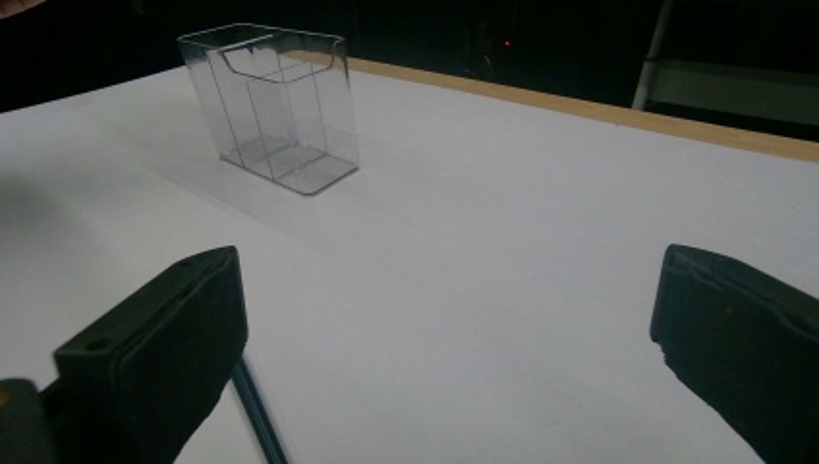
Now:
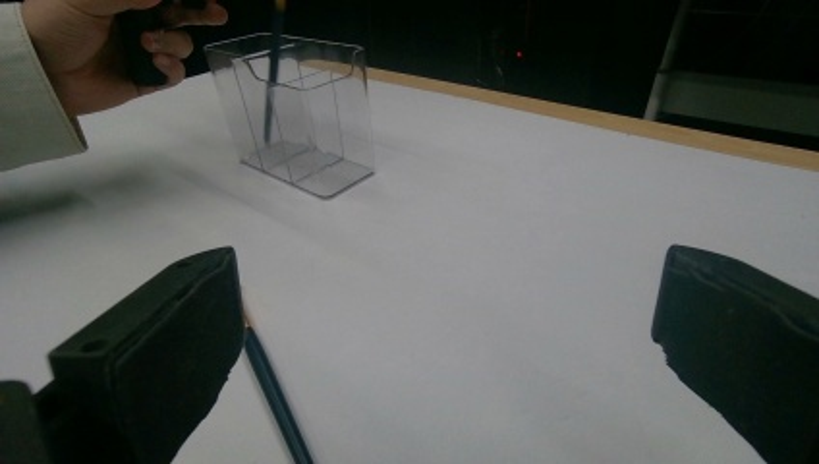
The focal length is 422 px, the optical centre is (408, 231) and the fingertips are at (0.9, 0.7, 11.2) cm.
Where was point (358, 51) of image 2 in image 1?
[339, 41]
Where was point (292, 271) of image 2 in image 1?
[274, 272]
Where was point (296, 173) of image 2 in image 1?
[278, 169]
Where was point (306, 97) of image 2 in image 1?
[285, 90]
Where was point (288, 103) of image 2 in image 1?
[267, 97]
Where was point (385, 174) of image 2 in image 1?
[371, 170]
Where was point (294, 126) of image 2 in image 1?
[274, 121]
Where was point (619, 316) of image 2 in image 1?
[614, 316]
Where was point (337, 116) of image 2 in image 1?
[318, 110]
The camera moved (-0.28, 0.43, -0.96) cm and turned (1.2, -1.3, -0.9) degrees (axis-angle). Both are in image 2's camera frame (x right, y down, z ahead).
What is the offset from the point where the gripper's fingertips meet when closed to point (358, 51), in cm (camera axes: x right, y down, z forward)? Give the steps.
Match in image 1: (339, 41)
Lens distortion: small
With the camera's turn undone = (339, 41) rotated by (-1.2, 1.3, 0.9) degrees = (352, 51)
Parallax in x = 352 - 358 = -6 px, too small to triangulate
Depth by eye ~ 30.0 cm
Right of the camera = (x - centre x) * depth / focal length = (358 - 408) * 30.0 / 422 = -3.6 cm
Down from the camera = (y - centre y) * depth / focal length = (51 - 231) * 30.0 / 422 = -12.8 cm
Offset = (right, down, depth) - fingertips = (-3.6, -12.8, 30.0) - (0.9, 0.7, 11.2) = (-4.5, -13.5, 18.8) cm
Between the fingers? no
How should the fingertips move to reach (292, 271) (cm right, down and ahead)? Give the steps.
Match in image 1: (274, 272)
Lens distortion: small
With the camera's turn undone = (274, 272) rotated by (-1.2, 1.3, 0.9) degrees = (283, 279)
Parallax in x = 283 - 292 = -9 px, too small to triangulate
Depth by eye ~ 26.2 cm
Right of the camera = (x - centre x) * depth / focal length = (292 - 408) * 26.2 / 422 = -7.2 cm
Down from the camera = (y - centre y) * depth / focal length = (271 - 231) * 26.2 / 422 = 2.5 cm
Offset = (right, down, depth) - fingertips = (-7.2, 2.5, 26.2) - (0.9, 0.7, 11.2) = (-8.1, 1.8, 15.0) cm
Between the fingers? no
